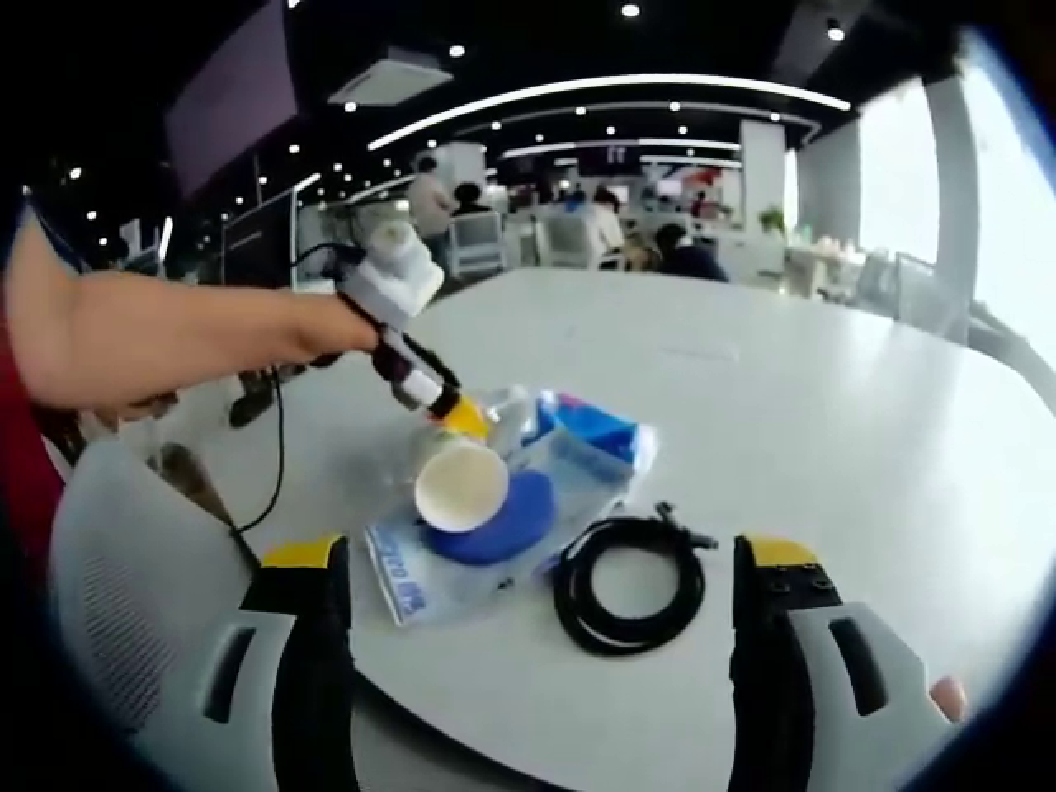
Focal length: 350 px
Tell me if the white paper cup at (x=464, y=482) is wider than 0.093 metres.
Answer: Nope
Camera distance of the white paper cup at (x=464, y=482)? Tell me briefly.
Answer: 0.252 metres or so.
